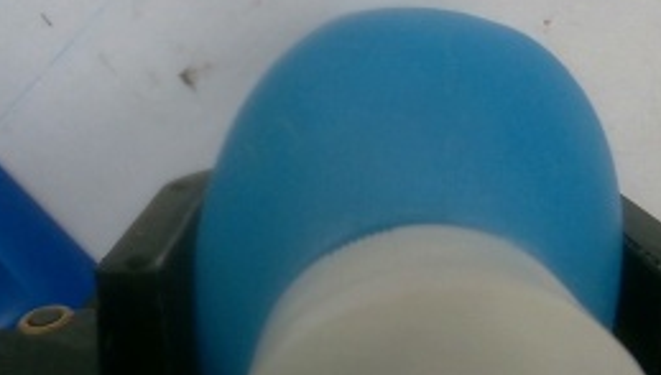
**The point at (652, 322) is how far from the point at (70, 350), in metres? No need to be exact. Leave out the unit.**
0.08

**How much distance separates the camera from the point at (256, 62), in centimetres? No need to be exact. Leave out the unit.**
22

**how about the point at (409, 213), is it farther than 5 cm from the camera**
Yes.

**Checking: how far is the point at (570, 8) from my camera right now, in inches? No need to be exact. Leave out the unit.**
8

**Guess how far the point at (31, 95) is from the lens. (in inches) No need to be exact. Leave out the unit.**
9

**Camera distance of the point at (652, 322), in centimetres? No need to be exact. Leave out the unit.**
8

